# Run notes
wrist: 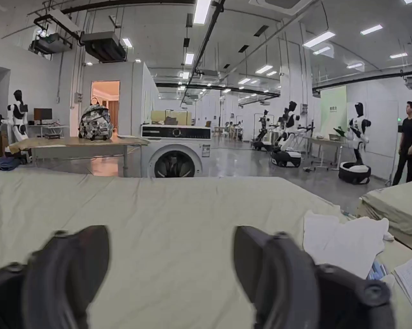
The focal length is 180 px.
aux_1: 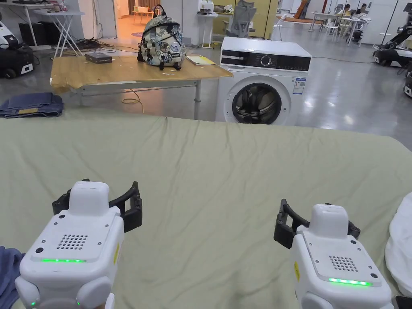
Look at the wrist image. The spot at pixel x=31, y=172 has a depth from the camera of 0.71 m.
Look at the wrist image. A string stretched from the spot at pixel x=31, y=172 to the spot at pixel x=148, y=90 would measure 6.69 m.
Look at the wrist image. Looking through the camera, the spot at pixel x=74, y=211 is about 0.50 m away.
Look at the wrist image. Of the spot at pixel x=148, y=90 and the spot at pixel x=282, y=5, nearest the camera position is the spot at pixel x=282, y=5.
